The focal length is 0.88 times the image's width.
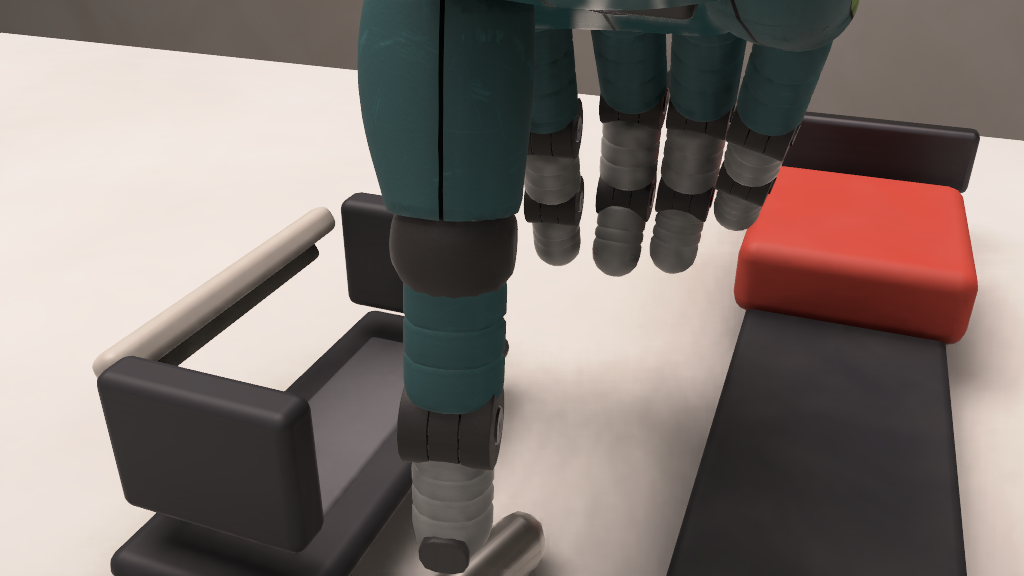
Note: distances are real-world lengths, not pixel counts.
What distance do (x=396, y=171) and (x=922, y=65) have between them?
2.254 metres

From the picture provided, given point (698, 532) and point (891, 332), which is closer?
point (698, 532)

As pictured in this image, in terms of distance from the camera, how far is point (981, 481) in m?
0.248

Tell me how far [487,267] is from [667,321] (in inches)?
7.30

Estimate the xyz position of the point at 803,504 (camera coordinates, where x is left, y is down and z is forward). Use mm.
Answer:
(-69, 51, 216)

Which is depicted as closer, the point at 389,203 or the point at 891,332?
the point at 389,203

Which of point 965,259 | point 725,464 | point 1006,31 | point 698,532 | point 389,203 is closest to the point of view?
point 389,203

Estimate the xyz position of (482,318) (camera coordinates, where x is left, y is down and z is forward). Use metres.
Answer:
(0.005, 0.005, 0.155)

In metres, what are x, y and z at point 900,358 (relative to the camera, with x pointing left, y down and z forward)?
(-0.117, 0.021, 0.273)

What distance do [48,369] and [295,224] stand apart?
0.365 ft

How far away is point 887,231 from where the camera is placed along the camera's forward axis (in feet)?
0.984

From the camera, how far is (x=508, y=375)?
293mm

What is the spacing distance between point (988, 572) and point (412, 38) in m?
0.186

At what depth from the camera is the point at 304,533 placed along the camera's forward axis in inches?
7.08

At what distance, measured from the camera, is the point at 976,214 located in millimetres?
412

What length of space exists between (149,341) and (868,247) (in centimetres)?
21.4

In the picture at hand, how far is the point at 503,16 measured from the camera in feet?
0.455

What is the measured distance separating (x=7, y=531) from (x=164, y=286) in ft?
0.436

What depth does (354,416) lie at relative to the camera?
9.36 inches

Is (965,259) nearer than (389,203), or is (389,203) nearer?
(389,203)

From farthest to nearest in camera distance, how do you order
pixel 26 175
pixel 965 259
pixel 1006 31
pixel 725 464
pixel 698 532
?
pixel 1006 31 > pixel 26 175 > pixel 965 259 > pixel 725 464 > pixel 698 532

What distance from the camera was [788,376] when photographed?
264 millimetres

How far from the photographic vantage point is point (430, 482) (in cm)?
16.6
